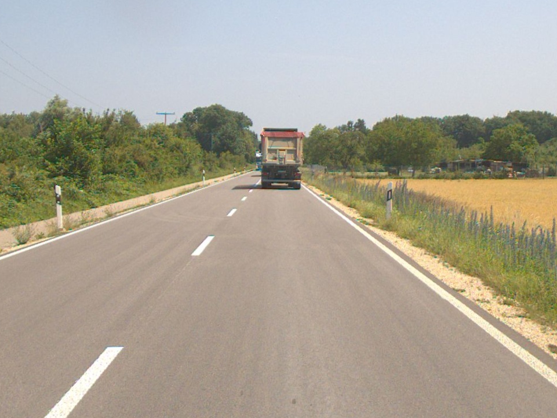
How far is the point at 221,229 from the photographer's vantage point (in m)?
22.0

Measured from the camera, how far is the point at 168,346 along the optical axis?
7.95m

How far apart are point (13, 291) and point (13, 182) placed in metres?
23.9

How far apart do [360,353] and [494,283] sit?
5.57 m

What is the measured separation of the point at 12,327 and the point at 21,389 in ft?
8.51

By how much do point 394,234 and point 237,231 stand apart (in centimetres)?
361

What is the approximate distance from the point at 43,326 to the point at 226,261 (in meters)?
5.86

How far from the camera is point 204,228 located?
878 inches

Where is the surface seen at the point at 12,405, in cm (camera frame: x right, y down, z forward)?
(-171, 120, 612)

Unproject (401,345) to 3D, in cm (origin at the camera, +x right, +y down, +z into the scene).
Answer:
(106, 111, 807)

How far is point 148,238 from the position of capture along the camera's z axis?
19.9m

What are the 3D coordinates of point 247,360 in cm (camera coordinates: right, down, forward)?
(-24, 114, 745)

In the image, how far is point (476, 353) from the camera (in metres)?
7.80

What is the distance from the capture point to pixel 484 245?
52.8 ft

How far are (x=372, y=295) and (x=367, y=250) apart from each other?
586 cm

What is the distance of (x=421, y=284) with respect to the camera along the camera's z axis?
12211 millimetres

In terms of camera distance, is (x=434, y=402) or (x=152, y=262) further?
(x=152, y=262)

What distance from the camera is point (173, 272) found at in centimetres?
1337

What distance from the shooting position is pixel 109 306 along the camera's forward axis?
33.6 feet

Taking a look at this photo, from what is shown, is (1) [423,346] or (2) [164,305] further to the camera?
(2) [164,305]

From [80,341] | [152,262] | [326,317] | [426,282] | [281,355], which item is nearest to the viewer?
[281,355]

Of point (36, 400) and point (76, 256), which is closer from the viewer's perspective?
point (36, 400)

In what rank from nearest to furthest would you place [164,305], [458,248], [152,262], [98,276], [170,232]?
[164,305] → [98,276] → [152,262] → [458,248] → [170,232]
